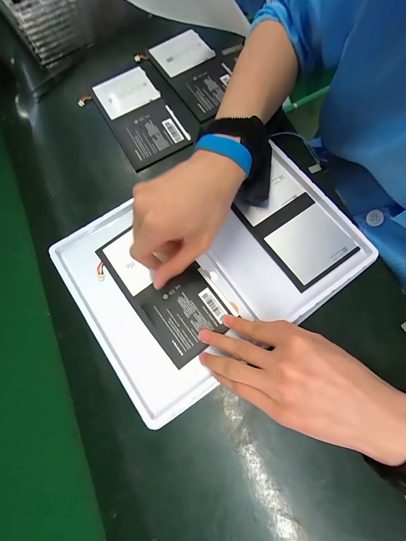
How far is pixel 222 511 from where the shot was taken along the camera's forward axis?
0.769ft

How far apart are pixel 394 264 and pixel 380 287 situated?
36 millimetres

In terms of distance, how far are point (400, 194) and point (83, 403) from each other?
384mm

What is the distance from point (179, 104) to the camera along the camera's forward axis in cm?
35.5

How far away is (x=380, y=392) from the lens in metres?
0.185

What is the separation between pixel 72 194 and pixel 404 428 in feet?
1.353

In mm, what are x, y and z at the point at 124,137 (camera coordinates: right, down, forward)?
(-112, -189, 343)

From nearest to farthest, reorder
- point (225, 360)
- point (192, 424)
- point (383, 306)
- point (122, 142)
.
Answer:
point (225, 360) → point (192, 424) → point (383, 306) → point (122, 142)

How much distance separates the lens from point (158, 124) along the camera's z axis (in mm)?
347

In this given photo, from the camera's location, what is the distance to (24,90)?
36.6 cm

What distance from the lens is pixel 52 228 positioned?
313 mm

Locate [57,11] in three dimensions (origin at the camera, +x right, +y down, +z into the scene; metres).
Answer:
(-0.212, -0.377, 0.351)

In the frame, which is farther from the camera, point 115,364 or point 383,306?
point 383,306

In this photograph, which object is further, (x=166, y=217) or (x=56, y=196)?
(x=56, y=196)

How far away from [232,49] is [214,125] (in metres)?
0.244

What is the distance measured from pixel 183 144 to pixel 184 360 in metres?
0.286

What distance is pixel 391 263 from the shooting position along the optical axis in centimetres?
27.6

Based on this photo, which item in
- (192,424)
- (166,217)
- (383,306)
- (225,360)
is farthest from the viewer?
(383,306)

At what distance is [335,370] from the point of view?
18.6 centimetres

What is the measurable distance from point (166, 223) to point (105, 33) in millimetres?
400

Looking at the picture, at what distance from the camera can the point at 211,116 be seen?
0.347 meters

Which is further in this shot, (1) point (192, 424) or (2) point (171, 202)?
(1) point (192, 424)

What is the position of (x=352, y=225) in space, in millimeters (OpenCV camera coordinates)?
(180, -54, 290)
